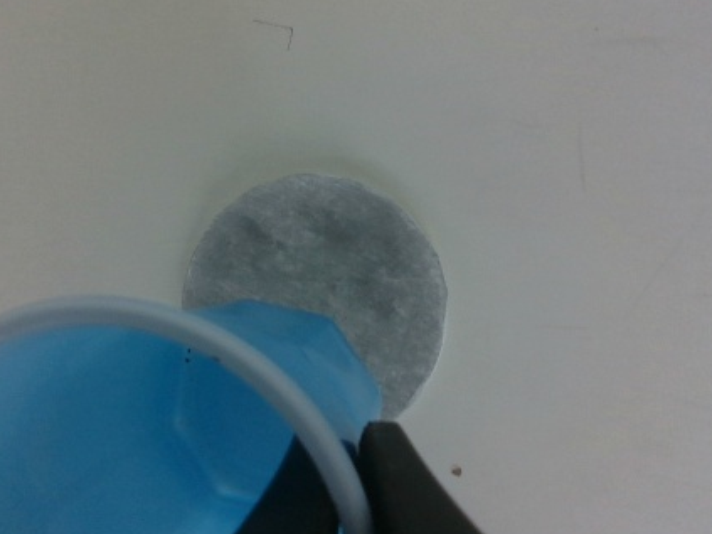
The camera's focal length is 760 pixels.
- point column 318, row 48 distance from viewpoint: 243 mm.
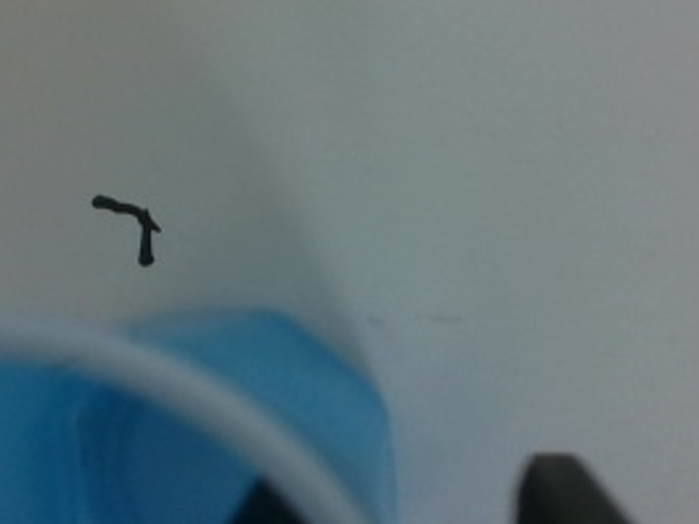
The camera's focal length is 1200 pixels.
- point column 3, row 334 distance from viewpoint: 187 mm.
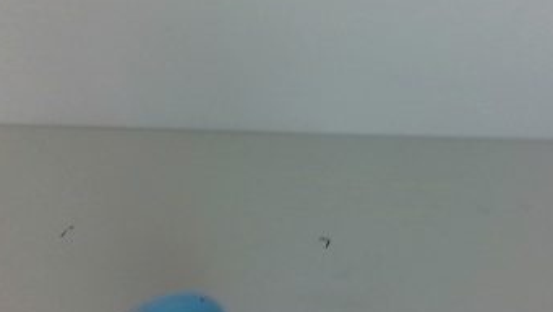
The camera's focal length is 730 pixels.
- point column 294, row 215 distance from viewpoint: 607 mm.
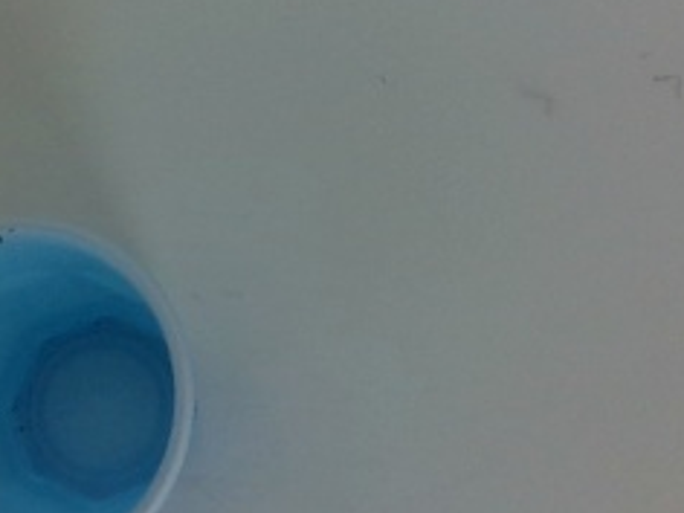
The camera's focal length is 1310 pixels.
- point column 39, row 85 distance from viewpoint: 361 mm.
